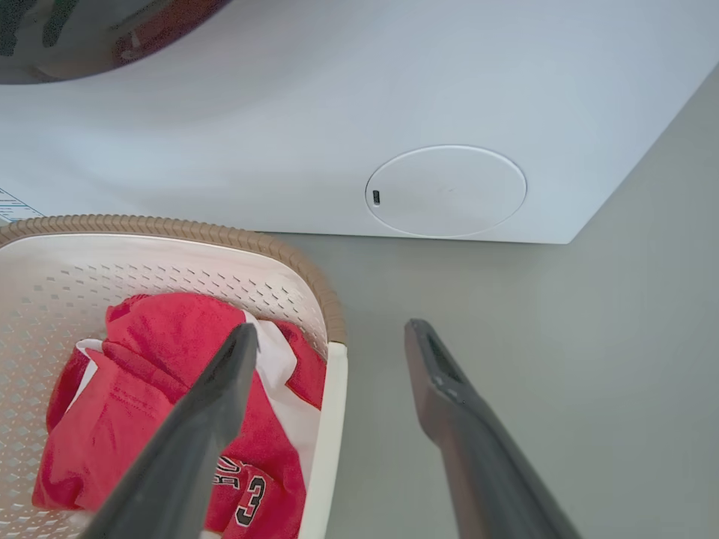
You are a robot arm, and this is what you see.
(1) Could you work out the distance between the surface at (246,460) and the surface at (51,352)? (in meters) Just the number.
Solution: 0.187
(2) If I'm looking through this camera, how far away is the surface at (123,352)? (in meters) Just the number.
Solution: 0.240
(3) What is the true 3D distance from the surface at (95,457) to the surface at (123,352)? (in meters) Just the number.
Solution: 0.070
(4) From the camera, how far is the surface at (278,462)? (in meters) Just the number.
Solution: 0.237
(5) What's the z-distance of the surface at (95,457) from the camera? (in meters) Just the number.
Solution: 0.214
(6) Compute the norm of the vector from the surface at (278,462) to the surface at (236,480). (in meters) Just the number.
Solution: 0.032
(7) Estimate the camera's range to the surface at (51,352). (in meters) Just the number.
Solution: 0.267
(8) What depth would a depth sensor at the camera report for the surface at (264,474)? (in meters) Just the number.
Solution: 0.235
